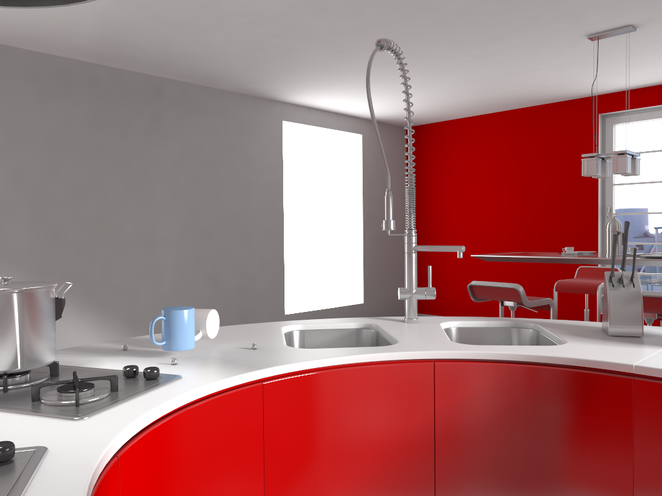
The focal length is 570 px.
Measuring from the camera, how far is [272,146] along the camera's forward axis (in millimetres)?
6081

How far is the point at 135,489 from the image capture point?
93cm

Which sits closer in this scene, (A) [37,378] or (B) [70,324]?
(A) [37,378]

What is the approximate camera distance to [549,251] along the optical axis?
6.41m

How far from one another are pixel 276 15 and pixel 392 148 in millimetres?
3999

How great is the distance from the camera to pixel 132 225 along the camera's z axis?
4964 mm

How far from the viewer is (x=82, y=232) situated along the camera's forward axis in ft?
15.3

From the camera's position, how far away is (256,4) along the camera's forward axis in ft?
11.6

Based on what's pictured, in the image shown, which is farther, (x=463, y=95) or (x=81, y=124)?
(x=463, y=95)

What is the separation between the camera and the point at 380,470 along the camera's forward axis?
145cm

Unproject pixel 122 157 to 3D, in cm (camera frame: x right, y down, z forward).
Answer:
(-178, -78, 489)

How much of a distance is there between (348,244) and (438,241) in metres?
1.18

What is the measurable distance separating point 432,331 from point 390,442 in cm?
41

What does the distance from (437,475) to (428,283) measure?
2.15 ft

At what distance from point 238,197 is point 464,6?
2.97 meters

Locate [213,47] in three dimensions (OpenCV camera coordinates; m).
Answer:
(-0.89, -1.52, 4.35)

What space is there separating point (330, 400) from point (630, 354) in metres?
0.74

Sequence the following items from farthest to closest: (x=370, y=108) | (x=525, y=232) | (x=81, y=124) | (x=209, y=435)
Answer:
(x=525, y=232) → (x=81, y=124) → (x=370, y=108) → (x=209, y=435)

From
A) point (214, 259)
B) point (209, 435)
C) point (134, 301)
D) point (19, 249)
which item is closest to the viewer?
point (209, 435)

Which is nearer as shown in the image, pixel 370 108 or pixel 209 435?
pixel 209 435

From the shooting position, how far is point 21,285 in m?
1.14

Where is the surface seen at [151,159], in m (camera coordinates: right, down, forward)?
(-1.59, -0.79, 5.09)

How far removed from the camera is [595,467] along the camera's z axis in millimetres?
1349
